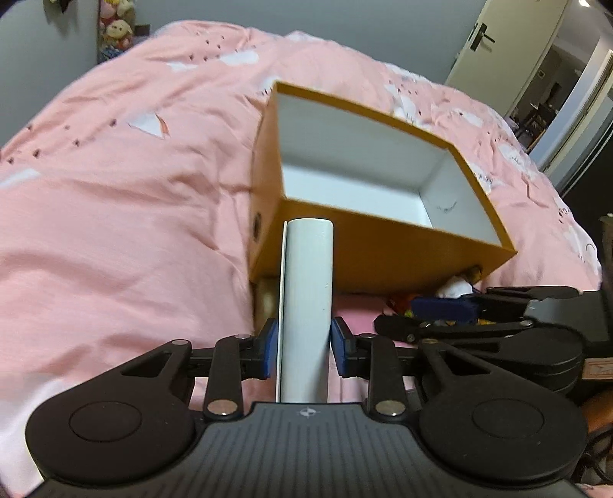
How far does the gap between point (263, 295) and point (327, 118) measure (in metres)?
0.246

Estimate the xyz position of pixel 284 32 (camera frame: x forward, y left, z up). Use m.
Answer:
(1.483, 0.157, 1.496)

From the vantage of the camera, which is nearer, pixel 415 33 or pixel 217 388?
pixel 217 388

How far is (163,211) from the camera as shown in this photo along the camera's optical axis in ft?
0.717

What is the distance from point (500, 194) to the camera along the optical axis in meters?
0.517

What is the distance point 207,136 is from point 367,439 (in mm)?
338

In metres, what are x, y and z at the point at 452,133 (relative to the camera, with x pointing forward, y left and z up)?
(0.705, -0.425, 0.357)

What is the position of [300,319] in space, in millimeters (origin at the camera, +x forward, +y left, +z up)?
(144, 3, -32)

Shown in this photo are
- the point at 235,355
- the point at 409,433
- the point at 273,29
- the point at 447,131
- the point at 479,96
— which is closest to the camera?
the point at 409,433

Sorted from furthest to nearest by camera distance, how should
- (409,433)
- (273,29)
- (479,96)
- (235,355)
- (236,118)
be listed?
(479,96) > (273,29) > (236,118) > (235,355) > (409,433)

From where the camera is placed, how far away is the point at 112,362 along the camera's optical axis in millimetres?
120

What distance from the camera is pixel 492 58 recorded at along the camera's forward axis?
1.464 meters

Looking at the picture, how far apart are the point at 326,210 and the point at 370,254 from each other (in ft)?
0.237

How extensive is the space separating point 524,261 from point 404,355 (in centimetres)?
35.4

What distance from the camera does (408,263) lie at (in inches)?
10.61

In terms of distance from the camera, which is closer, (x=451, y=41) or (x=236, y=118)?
(x=236, y=118)

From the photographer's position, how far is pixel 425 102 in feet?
2.348

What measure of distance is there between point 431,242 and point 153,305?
0.229 meters

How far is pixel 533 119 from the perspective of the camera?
308.8 centimetres

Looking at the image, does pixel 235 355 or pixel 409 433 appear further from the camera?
pixel 235 355

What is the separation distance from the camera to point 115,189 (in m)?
0.193

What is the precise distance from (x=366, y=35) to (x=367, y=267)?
201.7cm

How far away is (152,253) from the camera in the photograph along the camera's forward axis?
0.177 m
